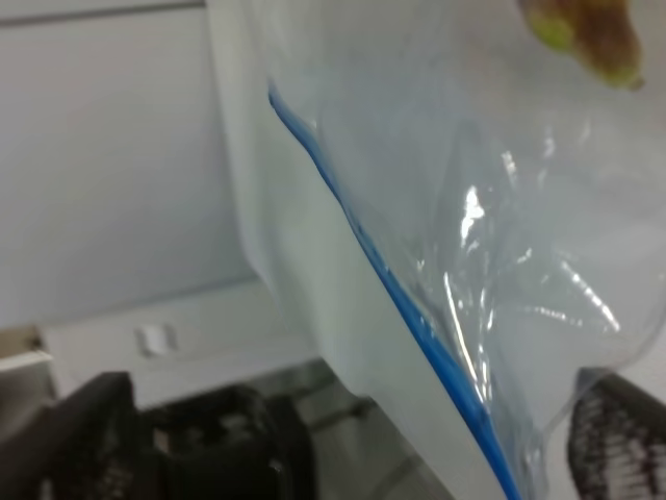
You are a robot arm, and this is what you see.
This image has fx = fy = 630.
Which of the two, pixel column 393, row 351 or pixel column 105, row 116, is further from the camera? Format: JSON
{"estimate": "pixel column 105, row 116"}
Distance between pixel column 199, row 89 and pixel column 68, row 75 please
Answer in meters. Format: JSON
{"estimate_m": 0.126}
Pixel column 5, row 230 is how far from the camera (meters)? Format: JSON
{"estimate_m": 0.696}
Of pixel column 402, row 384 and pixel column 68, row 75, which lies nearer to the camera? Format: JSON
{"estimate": "pixel column 402, row 384"}
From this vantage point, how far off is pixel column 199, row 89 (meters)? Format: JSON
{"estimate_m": 0.672}
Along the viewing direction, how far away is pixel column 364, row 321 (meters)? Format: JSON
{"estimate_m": 0.413}
